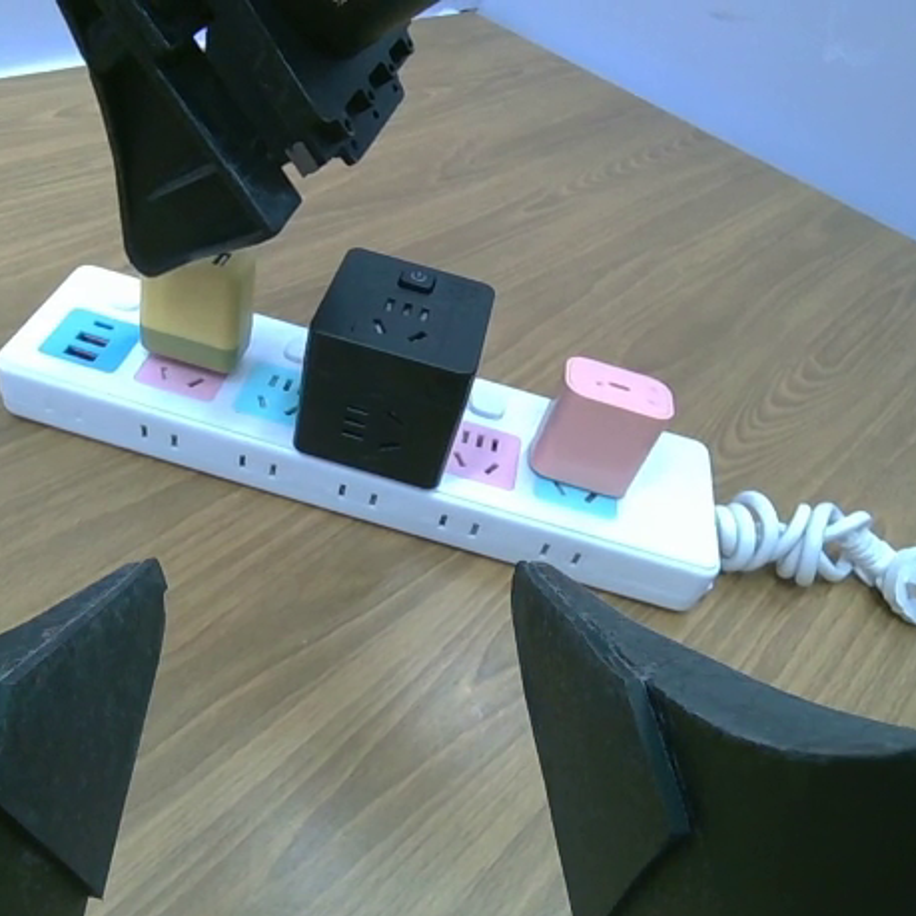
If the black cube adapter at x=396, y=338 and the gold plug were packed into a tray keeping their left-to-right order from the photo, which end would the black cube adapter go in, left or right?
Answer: Right
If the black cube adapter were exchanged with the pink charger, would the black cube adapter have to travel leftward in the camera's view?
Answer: No
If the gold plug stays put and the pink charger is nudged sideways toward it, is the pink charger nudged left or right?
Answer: Left
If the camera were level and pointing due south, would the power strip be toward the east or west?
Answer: East
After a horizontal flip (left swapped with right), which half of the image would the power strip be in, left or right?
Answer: Right
